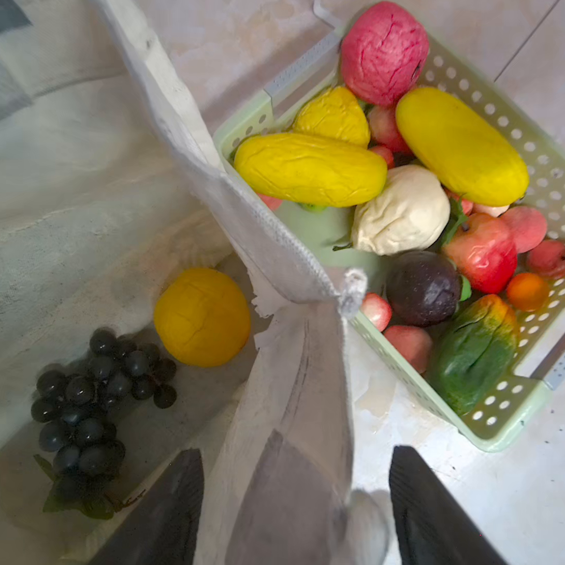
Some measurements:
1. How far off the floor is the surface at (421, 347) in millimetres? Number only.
45
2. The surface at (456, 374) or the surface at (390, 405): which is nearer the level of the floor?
surface at (390, 405)
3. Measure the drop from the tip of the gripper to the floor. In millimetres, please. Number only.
222
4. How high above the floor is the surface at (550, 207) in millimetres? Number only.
41
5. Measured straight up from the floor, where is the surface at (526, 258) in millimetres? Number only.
17
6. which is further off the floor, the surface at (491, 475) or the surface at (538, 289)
surface at (538, 289)
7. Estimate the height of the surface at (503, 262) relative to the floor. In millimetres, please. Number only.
44
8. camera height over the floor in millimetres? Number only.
324
